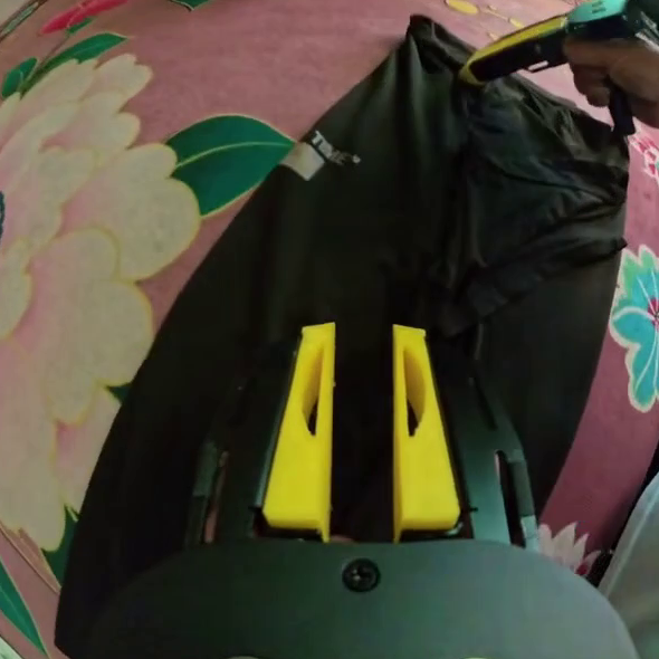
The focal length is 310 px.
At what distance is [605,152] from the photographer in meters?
0.252

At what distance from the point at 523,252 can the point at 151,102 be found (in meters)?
0.418

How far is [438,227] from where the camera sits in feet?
0.747

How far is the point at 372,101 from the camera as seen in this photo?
0.257 metres

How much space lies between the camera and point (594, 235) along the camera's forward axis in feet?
0.752

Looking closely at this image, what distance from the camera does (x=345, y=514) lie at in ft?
0.654

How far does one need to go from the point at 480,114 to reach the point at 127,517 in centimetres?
48.4

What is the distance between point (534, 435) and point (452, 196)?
205 millimetres

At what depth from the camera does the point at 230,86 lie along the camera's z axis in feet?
0.899

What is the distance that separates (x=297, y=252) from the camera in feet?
0.736

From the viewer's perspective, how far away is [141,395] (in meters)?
0.208

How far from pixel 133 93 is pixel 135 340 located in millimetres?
311

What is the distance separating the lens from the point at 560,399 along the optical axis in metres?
0.210

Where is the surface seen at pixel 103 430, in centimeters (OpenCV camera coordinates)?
(-18.4, 7.9, 21.1)

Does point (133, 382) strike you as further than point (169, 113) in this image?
No

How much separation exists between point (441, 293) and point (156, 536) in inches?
11.02

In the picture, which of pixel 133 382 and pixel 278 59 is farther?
pixel 278 59

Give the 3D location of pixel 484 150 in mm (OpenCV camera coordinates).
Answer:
(142, -171, 246)

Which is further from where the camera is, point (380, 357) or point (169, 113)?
point (169, 113)

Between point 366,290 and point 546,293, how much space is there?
0.511 ft

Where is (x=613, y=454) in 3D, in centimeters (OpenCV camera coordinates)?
(27.4, 12.3, 21.1)
